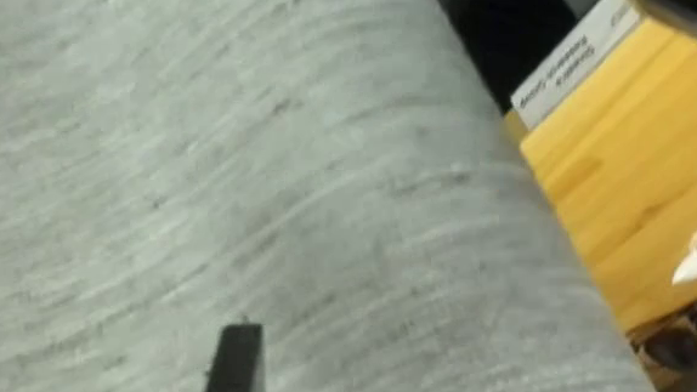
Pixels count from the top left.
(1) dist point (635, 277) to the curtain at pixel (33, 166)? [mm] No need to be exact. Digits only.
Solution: 1158
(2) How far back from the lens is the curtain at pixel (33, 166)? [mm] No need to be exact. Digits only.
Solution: 243
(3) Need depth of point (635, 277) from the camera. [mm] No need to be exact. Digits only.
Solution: 1281
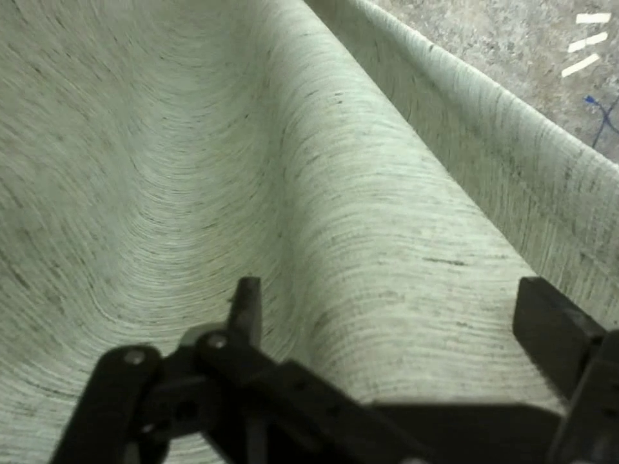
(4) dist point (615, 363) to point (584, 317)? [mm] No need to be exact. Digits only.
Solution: 28
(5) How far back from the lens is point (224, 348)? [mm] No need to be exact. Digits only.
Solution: 112
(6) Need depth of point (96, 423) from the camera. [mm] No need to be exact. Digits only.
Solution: 87
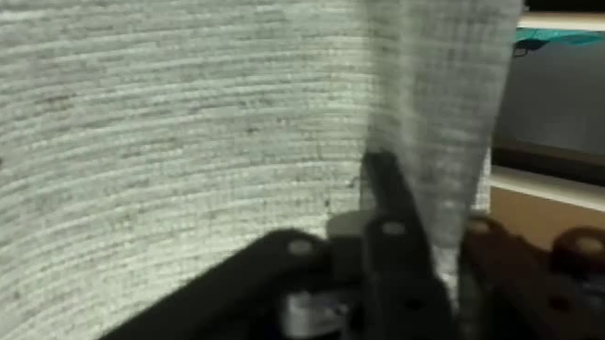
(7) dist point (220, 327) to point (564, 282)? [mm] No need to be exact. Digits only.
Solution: 52
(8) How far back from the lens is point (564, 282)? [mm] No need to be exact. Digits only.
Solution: 107
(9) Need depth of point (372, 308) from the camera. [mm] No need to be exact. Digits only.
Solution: 100
